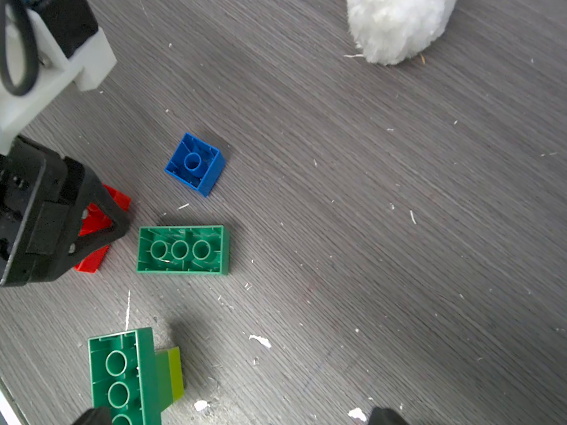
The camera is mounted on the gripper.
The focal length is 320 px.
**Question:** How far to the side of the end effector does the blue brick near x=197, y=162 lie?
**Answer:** 3.9 centimeters to the left

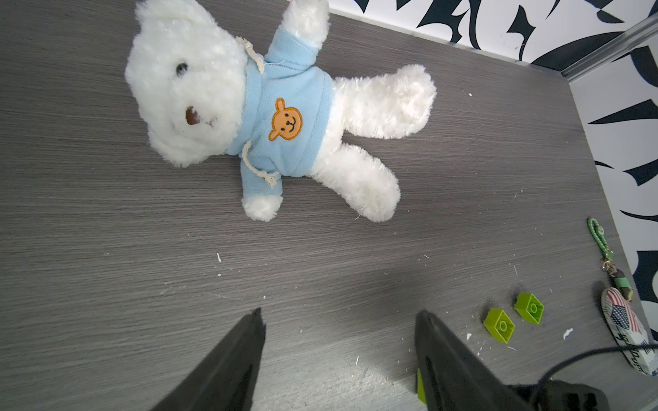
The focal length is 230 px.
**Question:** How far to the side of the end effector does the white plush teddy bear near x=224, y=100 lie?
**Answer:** 9.5 centimeters to the left

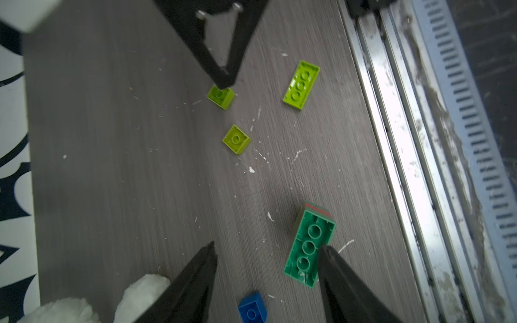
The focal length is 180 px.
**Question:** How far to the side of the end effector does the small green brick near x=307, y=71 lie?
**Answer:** 6.8 centimeters to the right

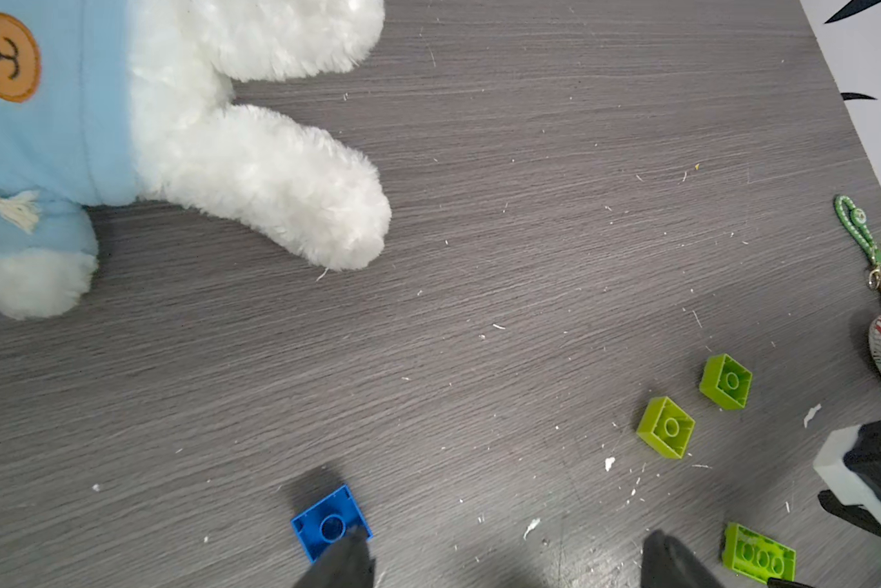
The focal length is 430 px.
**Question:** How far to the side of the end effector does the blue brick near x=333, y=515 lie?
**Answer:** 8.9 centimeters to the left

